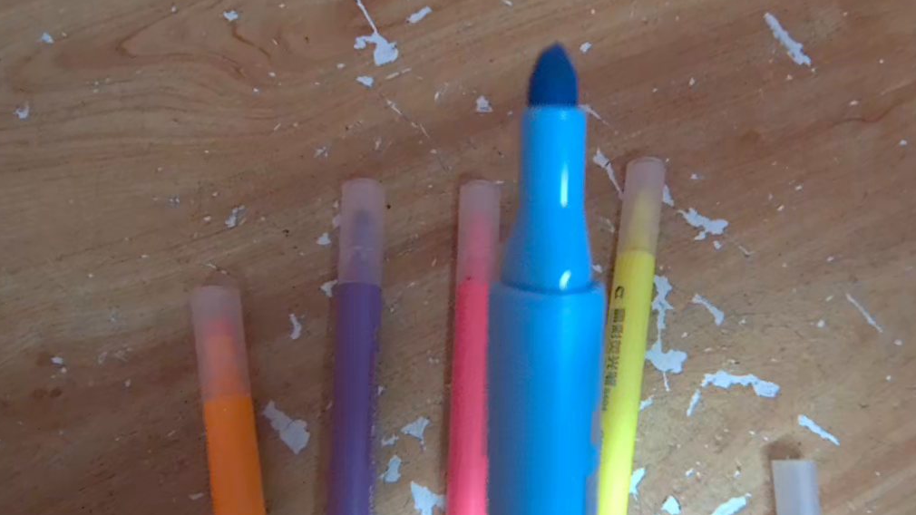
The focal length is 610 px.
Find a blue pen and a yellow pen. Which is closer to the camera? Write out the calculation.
Blue pen: pixel (546, 298), depth ≈ 7.3 cm
Yellow pen: pixel (643, 189), depth ≈ 23.8 cm
Depths: 7.3 < 23.8
Closer to the camera: blue pen
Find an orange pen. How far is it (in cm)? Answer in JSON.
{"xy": [232, 446], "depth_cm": 20.3}
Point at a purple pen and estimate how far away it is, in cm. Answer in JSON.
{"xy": [365, 197], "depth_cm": 22.2}
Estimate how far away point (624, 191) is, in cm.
24.1
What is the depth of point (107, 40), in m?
0.23
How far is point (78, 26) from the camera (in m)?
0.23
